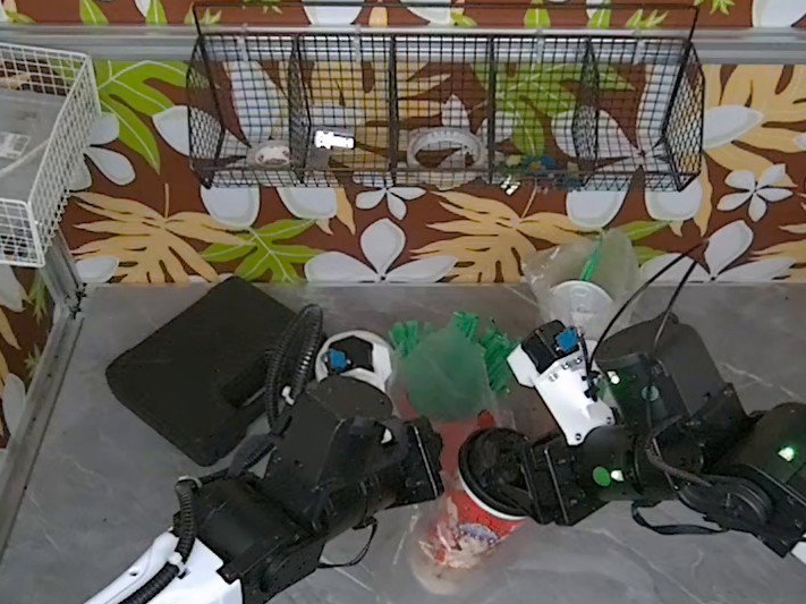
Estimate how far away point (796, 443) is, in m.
0.499
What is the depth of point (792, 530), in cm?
48.8
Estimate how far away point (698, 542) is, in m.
0.969
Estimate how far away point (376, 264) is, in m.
1.244
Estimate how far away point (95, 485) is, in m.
1.020
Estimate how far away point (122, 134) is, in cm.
106.5
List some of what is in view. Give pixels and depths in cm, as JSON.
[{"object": "black wire basket", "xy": [559, 94], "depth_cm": 98.3}]
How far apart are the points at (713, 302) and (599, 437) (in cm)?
70.2
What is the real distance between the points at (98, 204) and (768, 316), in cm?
96.7
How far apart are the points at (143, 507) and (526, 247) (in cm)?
63.0
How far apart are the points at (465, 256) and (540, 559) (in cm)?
48.0
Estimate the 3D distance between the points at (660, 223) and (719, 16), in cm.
31.4
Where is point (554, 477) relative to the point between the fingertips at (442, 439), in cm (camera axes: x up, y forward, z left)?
-1.6, -16.0, -7.9
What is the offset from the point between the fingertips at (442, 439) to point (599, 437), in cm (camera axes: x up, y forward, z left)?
1.3, -15.6, -11.3
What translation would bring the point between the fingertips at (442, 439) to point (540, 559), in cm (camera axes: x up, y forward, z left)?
-15.4, 18.7, -11.7
